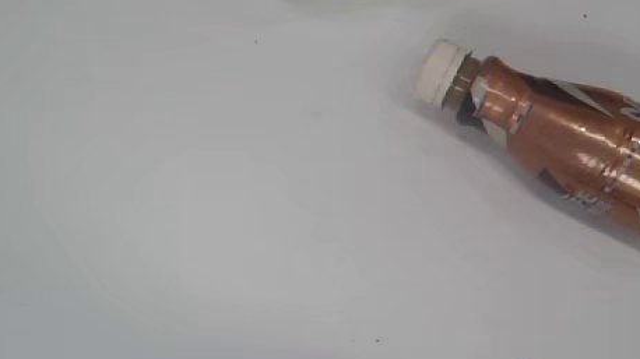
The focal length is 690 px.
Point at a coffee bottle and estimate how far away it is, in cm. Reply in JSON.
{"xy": [598, 158], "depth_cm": 33.2}
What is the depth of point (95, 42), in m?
0.390
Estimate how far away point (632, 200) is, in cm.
33.5
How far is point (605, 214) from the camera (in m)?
0.351
